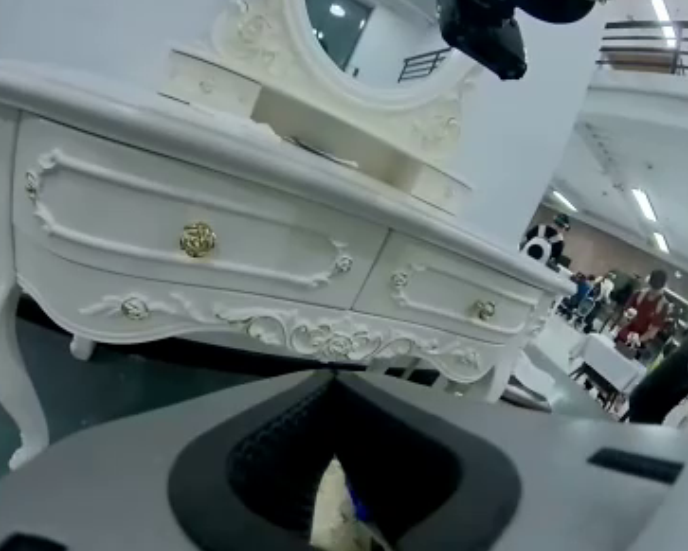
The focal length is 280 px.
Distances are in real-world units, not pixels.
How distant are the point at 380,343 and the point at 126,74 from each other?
0.71 metres

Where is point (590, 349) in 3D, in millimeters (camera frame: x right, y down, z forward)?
(2363, 781, 2307)

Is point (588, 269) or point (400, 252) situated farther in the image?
point (588, 269)

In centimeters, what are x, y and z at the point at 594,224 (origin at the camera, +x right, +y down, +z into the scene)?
(505.1, -87.1, 470.5)

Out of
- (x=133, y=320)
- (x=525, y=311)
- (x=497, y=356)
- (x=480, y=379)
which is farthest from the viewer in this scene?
(x=480, y=379)

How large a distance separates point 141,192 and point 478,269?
16.19 inches

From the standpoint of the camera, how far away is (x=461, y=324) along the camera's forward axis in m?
0.44

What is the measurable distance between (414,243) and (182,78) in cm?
44.8

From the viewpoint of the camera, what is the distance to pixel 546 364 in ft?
7.93

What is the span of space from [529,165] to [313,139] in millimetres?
799

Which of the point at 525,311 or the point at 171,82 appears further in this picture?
the point at 525,311

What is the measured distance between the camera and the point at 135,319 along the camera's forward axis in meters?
0.26

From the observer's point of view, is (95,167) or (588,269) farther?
(588,269)

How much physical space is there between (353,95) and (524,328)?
0.62 metres

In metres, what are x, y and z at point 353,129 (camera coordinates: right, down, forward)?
(0.020, -0.284, 0.513)

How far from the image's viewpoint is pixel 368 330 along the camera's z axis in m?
0.39

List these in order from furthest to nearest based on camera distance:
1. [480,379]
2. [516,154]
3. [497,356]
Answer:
1. [516,154]
2. [480,379]
3. [497,356]

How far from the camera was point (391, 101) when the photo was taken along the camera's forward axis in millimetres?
595

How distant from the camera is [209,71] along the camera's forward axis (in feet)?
1.20

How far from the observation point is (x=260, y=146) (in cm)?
21.7

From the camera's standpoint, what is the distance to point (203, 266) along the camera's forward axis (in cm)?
26.2

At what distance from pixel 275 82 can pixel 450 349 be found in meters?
0.54

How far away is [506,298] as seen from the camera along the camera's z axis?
42.8cm
